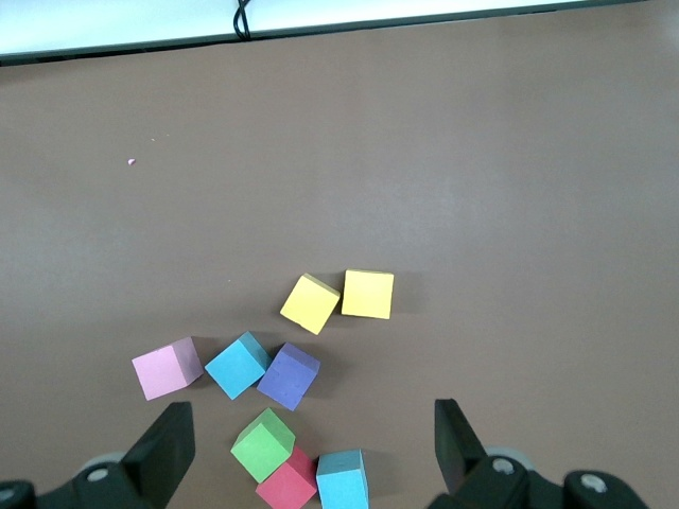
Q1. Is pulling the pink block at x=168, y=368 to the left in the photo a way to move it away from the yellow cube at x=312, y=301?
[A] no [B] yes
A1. B

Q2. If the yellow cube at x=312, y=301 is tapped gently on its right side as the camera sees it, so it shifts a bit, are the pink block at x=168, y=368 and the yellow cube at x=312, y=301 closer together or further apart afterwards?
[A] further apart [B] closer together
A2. B

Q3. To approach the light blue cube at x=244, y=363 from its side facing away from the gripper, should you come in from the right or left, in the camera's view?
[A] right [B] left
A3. B

